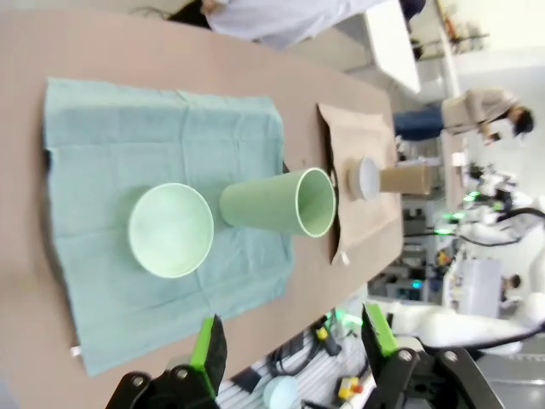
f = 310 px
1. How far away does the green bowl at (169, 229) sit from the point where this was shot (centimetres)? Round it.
40 centimeters
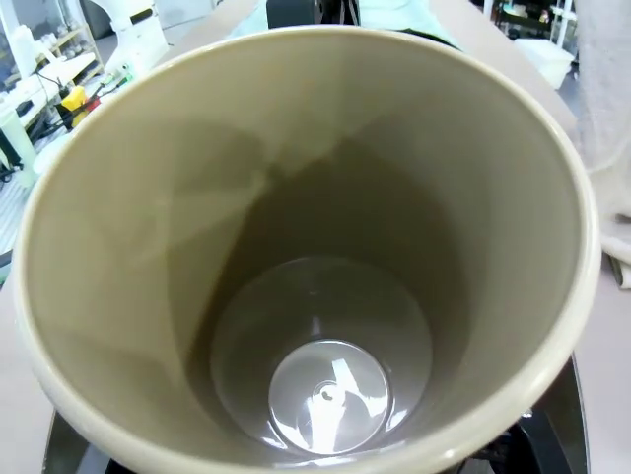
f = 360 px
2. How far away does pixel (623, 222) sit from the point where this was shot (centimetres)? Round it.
23 centimeters
